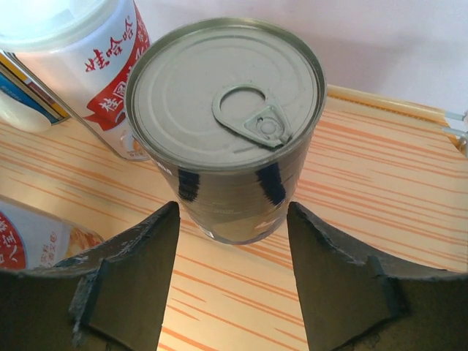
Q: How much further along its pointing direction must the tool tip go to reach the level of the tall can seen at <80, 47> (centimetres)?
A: 3.6 centimetres
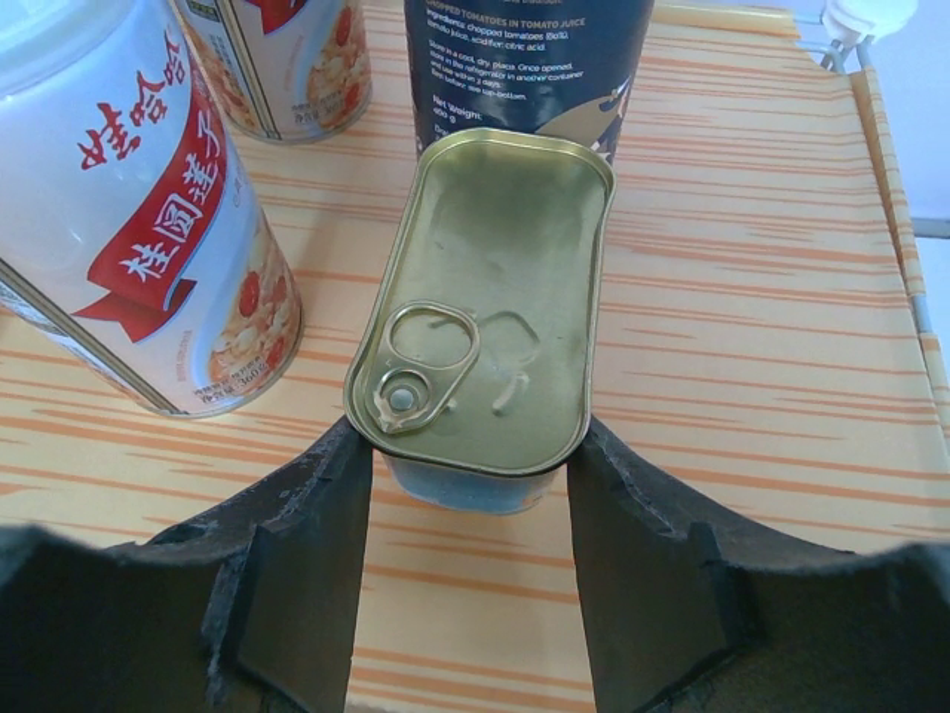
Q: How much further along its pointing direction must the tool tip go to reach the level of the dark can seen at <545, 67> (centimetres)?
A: 7.2 centimetres
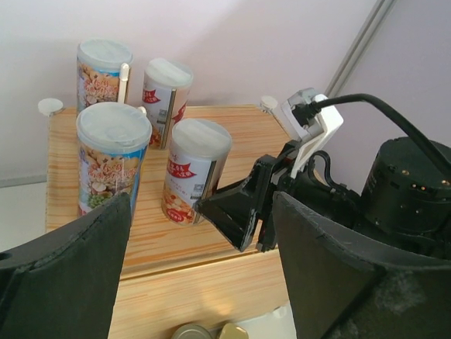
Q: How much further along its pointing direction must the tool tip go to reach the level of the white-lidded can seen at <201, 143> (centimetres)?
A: 13.8 centimetres
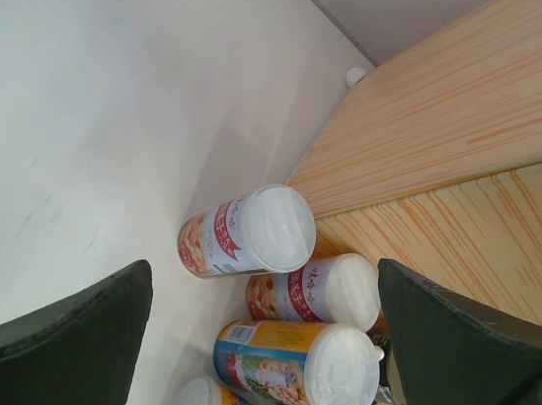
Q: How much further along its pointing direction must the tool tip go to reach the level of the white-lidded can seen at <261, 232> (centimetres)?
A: 9.1 centimetres
